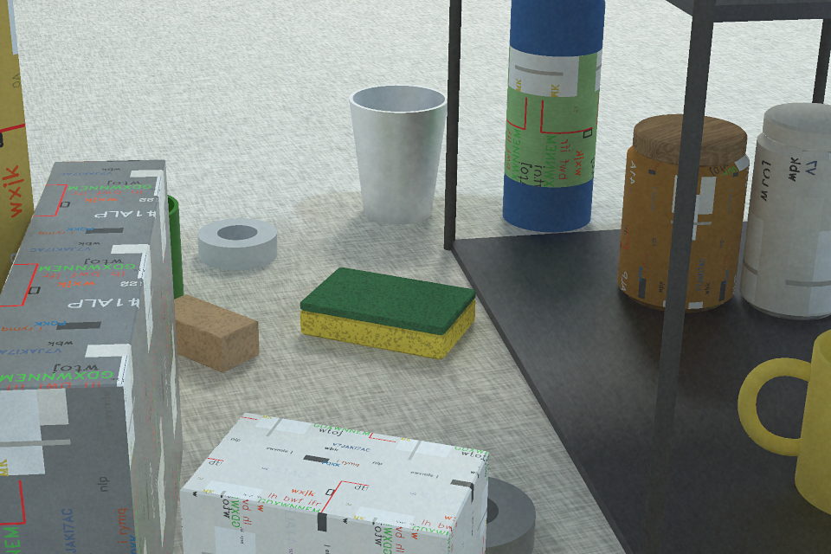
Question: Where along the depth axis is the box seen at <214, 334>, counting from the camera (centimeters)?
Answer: 92.3 cm.

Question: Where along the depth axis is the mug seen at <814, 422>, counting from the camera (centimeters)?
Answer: 76.7 cm.

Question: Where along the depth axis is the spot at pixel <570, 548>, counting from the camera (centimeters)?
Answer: 75.0 cm.

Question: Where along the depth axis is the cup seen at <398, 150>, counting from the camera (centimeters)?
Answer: 114.6 cm.

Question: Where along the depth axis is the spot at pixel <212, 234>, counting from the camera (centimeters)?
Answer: 110.5 cm.

